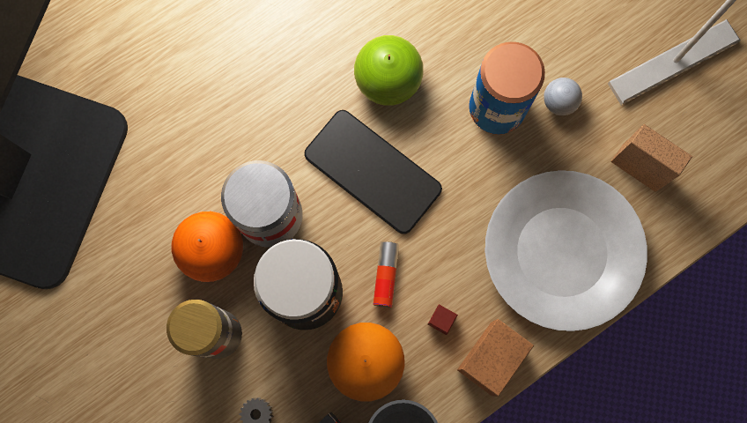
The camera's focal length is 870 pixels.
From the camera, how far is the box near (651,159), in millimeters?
912mm

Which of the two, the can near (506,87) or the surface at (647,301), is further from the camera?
the surface at (647,301)

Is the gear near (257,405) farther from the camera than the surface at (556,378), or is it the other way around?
the surface at (556,378)

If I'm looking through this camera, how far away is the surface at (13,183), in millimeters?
967mm

